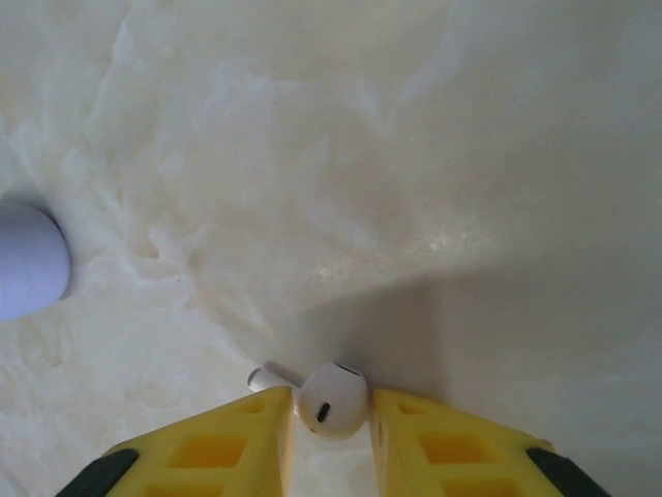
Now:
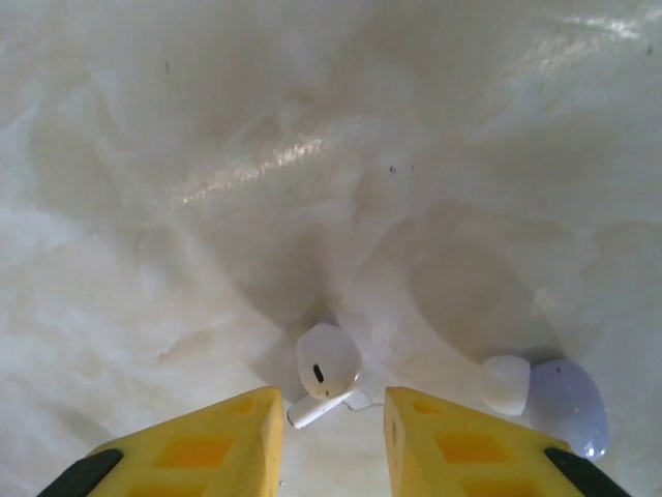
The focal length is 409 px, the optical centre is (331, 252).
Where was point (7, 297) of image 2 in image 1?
out of view
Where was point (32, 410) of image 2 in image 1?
out of view
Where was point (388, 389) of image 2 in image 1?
moved
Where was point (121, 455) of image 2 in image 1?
on the gripper
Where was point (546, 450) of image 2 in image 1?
on the gripper
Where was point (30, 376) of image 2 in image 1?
out of view
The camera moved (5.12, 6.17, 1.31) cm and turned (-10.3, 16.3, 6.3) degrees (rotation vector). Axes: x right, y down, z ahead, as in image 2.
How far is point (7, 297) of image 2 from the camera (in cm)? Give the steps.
Same point in image 1: out of view, so can't triangulate
Depth ≈ 11.6 cm
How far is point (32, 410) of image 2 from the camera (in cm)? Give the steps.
Same point in image 1: out of view, so can't triangulate
Depth ≈ 13.5 cm
